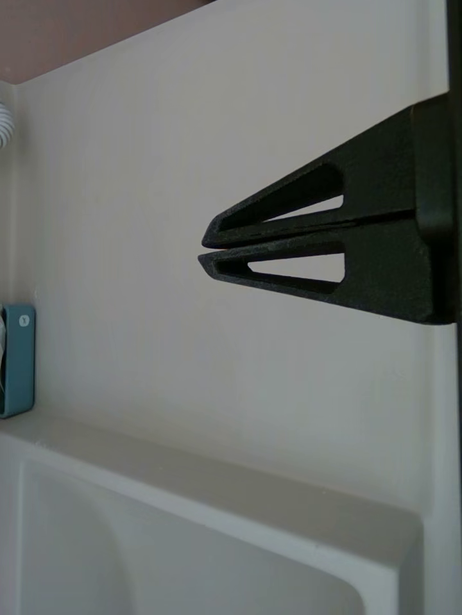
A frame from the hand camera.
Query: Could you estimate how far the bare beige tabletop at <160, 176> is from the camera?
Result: About 368 mm.
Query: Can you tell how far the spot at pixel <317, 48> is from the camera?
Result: The spot at pixel <317, 48> sits about 285 mm away.
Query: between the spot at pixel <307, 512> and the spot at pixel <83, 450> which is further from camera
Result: the spot at pixel <83, 450>
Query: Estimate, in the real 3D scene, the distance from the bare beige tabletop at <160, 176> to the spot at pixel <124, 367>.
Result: Approximately 184 mm.
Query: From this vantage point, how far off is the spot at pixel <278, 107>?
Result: The spot at pixel <278, 107> sits about 303 mm away.
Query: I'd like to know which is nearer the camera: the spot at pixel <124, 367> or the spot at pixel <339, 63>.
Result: The spot at pixel <339, 63>.
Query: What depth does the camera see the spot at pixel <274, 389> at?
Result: 318 mm.
